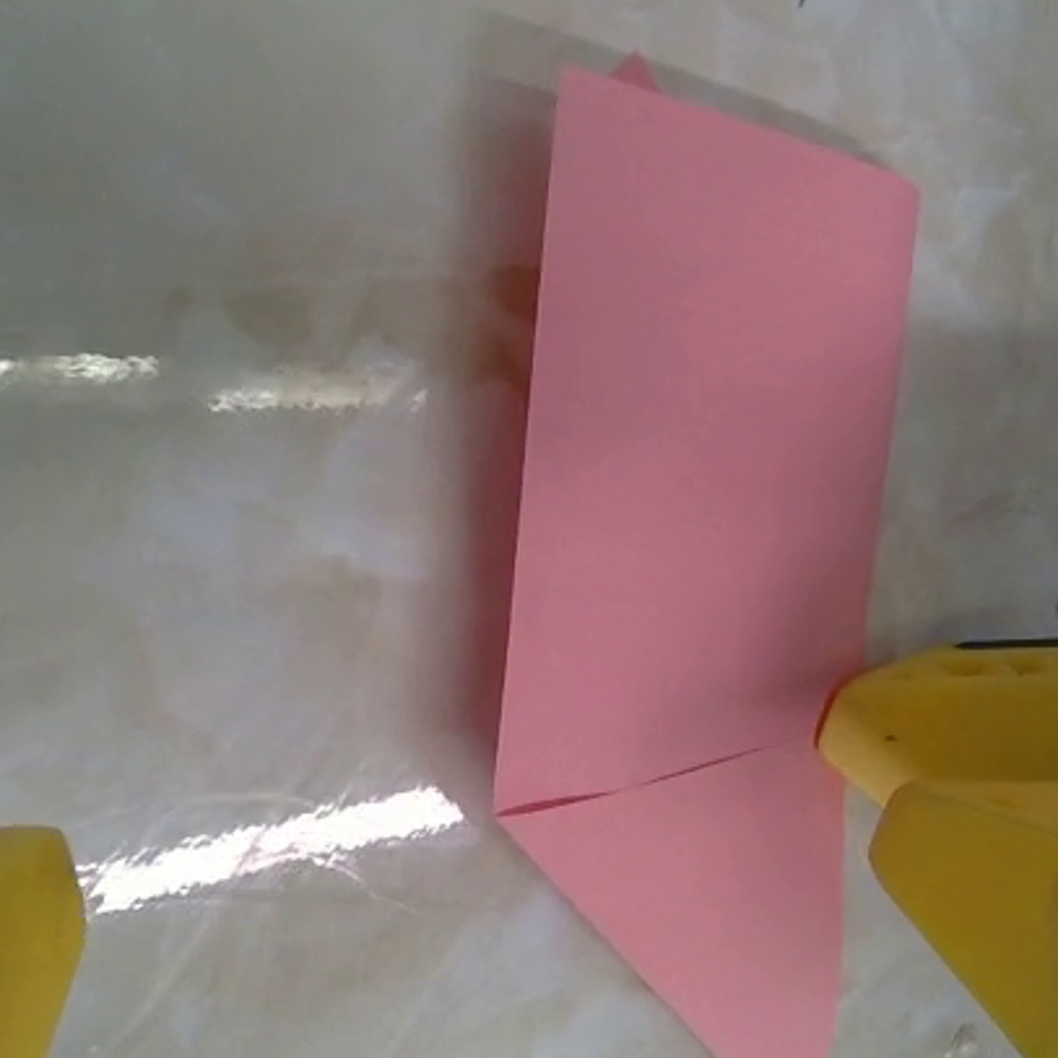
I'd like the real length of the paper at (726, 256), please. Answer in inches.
That's around 5.8 inches.
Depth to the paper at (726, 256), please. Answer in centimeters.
That's 16.4 centimeters.
